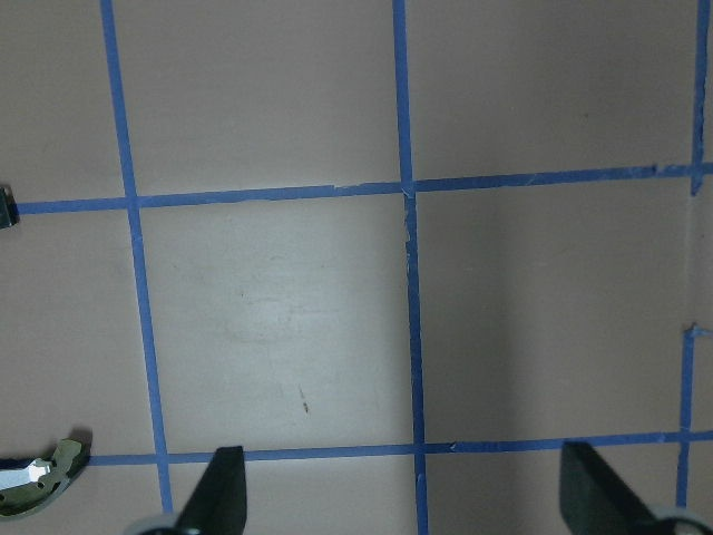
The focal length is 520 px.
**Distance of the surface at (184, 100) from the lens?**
43.6 cm

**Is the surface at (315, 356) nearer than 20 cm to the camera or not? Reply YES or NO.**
NO

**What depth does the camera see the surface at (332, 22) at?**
42.3 cm

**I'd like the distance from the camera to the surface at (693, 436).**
47.0 cm

